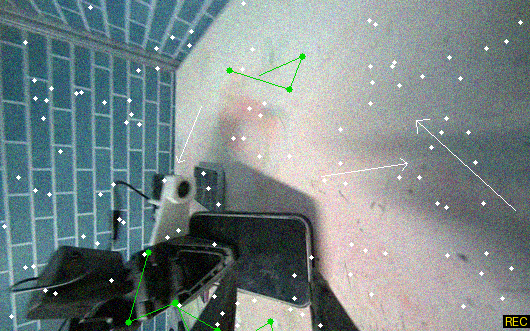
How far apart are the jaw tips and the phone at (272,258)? 8.4 centimeters
